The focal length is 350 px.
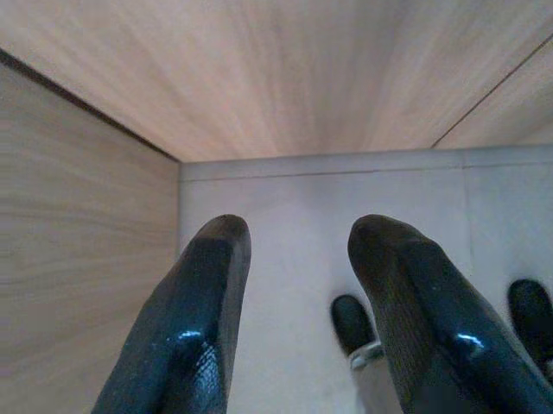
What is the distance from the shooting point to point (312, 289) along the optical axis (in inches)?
26.70

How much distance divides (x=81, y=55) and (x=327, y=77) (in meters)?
0.238

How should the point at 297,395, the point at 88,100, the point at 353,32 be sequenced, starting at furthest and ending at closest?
1. the point at 297,395
2. the point at 88,100
3. the point at 353,32

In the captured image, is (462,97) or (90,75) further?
(462,97)

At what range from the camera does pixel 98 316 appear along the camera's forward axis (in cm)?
43.5

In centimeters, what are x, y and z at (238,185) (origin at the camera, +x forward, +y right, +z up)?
(71.7, -8.0, 4.1)

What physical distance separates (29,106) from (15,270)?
159mm

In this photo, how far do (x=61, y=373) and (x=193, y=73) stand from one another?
1.138 ft

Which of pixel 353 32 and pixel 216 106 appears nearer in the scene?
pixel 353 32

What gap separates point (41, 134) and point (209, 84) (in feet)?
0.586

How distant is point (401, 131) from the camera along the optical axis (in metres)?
0.552

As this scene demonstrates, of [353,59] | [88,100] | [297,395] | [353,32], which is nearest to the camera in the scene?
[353,32]

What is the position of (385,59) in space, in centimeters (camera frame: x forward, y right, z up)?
(33.6, 10.3, 14.1)

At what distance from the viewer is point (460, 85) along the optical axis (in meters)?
0.396

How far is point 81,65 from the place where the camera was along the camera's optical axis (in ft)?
1.109

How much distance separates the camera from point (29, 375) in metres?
0.336

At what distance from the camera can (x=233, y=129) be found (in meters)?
0.535

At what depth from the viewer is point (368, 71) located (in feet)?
1.174

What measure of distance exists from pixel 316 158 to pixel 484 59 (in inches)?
15.19

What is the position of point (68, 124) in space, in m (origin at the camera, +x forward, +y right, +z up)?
(0.394, -0.235, 0.091)

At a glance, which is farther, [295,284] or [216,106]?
[295,284]

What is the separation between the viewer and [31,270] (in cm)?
34.3

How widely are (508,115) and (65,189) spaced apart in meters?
0.574
